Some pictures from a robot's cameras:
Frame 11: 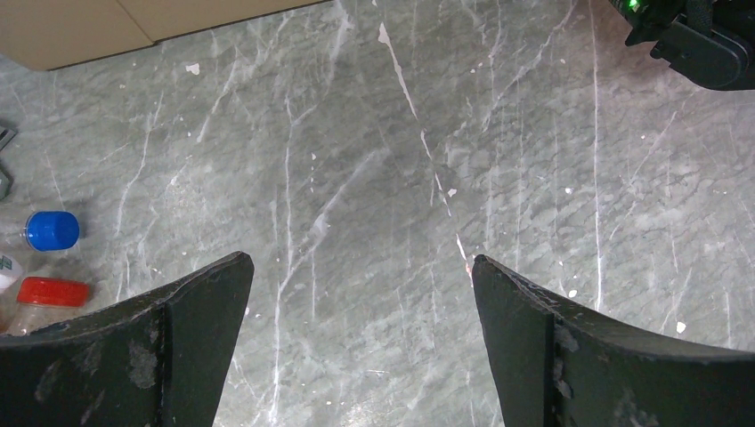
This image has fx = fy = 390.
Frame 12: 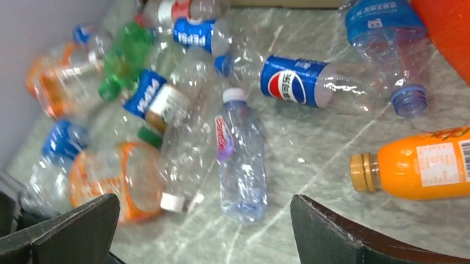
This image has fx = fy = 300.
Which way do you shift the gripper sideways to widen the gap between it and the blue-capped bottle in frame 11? Right.
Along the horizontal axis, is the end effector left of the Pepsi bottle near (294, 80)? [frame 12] Yes.
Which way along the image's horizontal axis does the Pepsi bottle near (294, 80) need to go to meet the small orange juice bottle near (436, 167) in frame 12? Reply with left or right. Right.
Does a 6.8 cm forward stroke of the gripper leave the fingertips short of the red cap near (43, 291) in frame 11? No.
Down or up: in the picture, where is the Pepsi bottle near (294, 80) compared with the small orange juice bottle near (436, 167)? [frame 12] Up.
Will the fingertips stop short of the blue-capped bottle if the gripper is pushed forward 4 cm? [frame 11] Yes.
